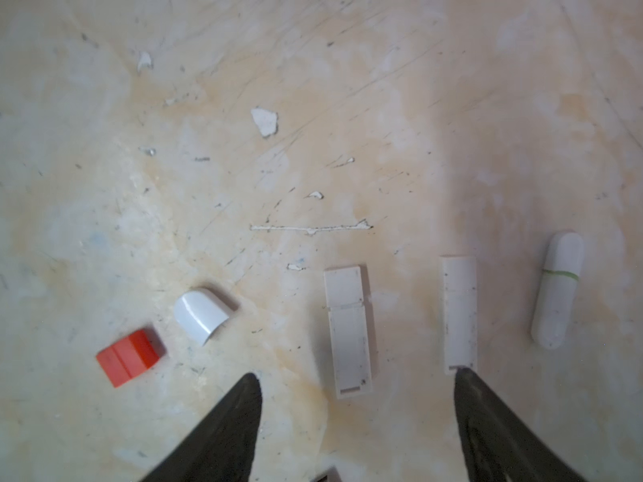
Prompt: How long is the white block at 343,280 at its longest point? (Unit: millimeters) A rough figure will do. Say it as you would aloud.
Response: sixty-three millimetres

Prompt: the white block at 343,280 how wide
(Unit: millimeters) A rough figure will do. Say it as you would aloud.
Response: eighteen millimetres

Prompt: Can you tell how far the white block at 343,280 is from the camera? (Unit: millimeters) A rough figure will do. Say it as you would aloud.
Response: one hundred thirty millimetres

